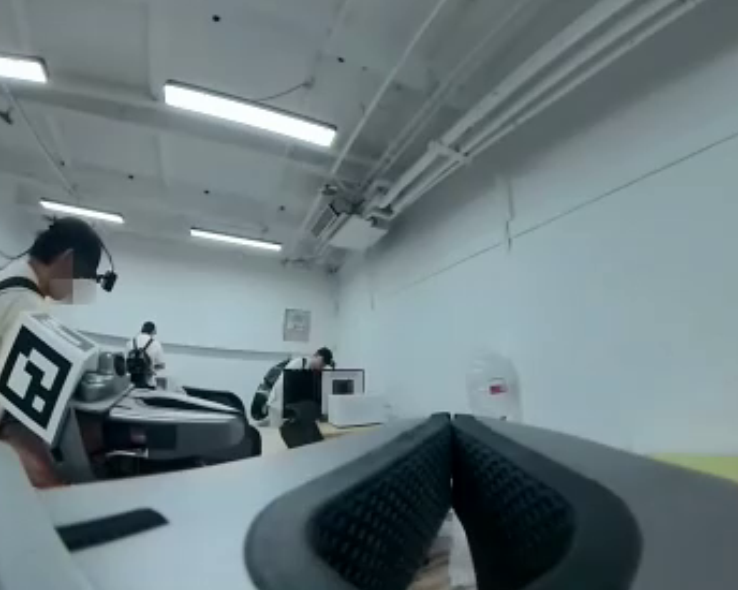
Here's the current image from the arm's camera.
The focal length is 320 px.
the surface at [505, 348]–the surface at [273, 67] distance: 3.28 m
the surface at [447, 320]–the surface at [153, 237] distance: 5.84 m
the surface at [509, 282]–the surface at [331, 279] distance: 5.24 m
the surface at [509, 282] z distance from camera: 2.29 m
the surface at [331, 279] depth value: 7.18 m
